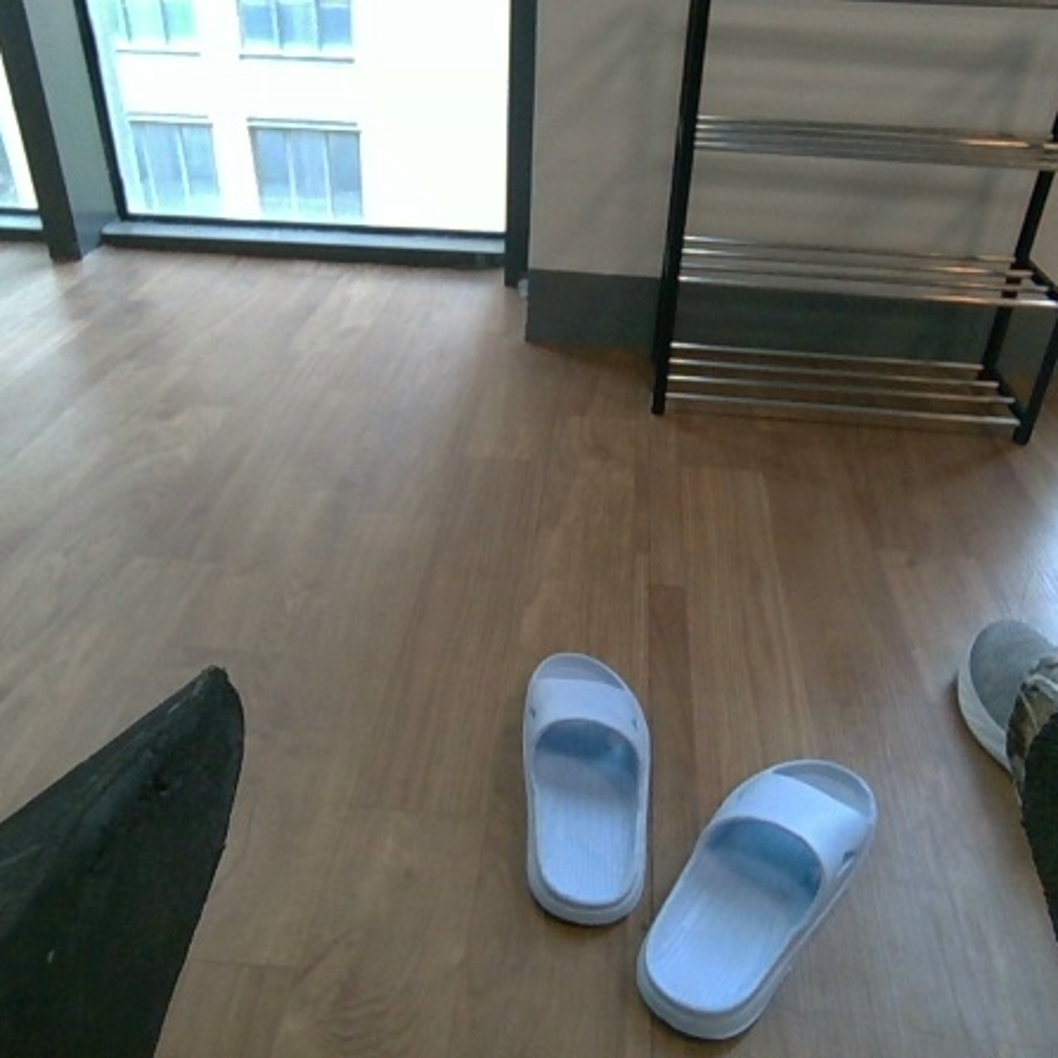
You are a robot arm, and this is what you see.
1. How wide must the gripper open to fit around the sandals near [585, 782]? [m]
0.088 meters
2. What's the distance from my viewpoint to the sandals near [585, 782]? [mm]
673 millimeters
